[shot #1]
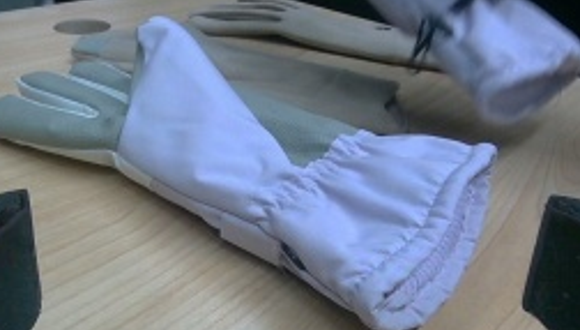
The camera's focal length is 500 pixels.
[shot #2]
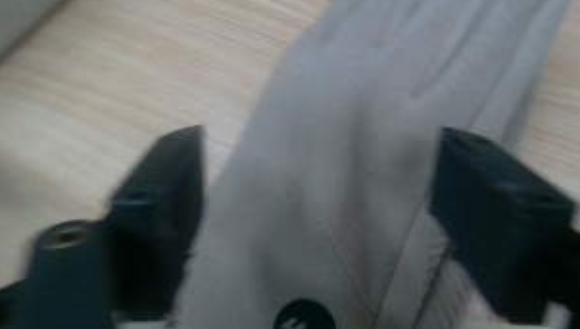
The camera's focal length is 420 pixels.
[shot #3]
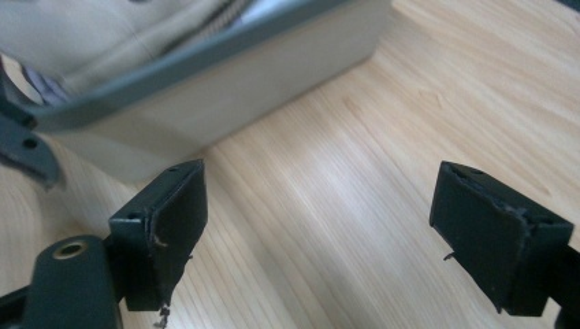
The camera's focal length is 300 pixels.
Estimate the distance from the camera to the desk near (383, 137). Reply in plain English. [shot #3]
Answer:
Around 0.219 m.
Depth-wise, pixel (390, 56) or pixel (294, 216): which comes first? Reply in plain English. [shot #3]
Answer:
Pixel (294, 216), by the look of it.
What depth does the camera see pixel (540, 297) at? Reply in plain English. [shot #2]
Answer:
I'd say 0.075 m.
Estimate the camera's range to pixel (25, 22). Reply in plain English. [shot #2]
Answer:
Somewhere near 0.216 m.
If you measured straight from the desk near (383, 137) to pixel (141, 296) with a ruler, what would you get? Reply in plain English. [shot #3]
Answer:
About 0.191 m apart.
